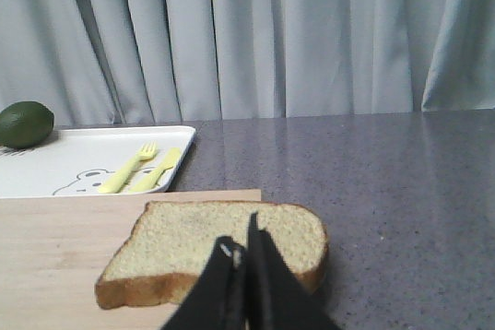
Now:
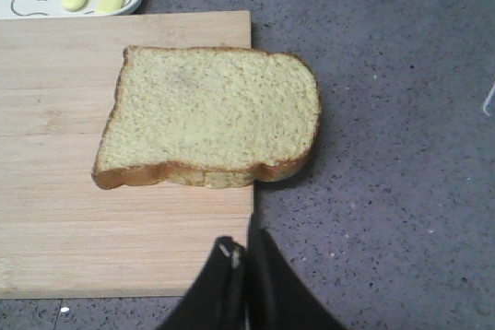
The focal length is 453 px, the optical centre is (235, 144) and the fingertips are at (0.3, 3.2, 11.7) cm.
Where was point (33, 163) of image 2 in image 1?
[37, 290]
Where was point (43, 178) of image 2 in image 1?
[44, 301]
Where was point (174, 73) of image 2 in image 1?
[189, 216]
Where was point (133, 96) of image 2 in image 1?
[148, 230]
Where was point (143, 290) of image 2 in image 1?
out of view
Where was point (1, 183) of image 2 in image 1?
out of view
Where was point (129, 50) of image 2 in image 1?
[151, 203]
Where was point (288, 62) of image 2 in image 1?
[295, 209]
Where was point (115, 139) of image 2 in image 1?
[125, 259]
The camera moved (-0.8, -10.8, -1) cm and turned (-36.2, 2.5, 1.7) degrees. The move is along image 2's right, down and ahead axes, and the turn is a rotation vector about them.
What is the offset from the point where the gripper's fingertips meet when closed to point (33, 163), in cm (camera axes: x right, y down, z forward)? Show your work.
Same point in image 1: (37, 290)
Lens distortion: small
With the camera's turn undone = (37, 290) rotated by (36.2, -2.5, -1.7) degrees = (13, 0)
Parallax in y = 0 − 163 = -163 px
Pixels from centre = 0 − 144 = -144 px
Depth = (focal length × move down − pixels from centre × move ahead) / parallax = (453 × (-10.8) − (-144) × (-1)) / (-163) = (-4892.4 − 144) / (-163) = -5036.4 / (-163) = 30.9 cm
Right of the camera = (x − centre x) × depth / focal length = (33 − 235) × 30.9 / 453 = -13.8 cm
Down from the camera = (y − centre y) × depth / focal length = (163 − 144) × 30.9 / 453 = 1.3 cm
From the fingertips = (right, down, depth) − fingertips = (-13.8, 1.3, 30.9) − (0.3, 3.2, 11.7) = (-14.1, -1.9, 19.2) cm
Would the fingertips close on that exact spot? no
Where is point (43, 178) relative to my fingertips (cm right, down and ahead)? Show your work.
Same point in image 1: (44, 301)
Lens distortion: small
With the camera's turn undone = (44, 301) rotated by (36.2, -2.5, -1.7) degrees = (23, 11)
Parallax in y = 11 − 178 = -167 px
Pixels from centre = 11 − 144 = -133 px
Depth = (focal length × move down − pixels from centre × move ahead) / parallax = (453 × (-10.8) − (-133) × (-1)) / (-167) = (-4892.4 − 133) / (-167) = -5025.4 / (-167) = 30.1 cm
Right of the camera = (x − centre x) × depth / focal length = (43 − 235) × 30.1 / 453 = -12.8 cm
Down from the camera = (y − centre y) × depth / focal length = (178 − 144) × 30.1 / 453 = 2.3 cm
From the fingertips = (right, down, depth) − fingertips = (-12.8, 2.3, 30.1) − (0.3, 3.2, 11.7) = (-13.1, -0.9, 18.4) cm
Would the fingertips close on that exact spot? no
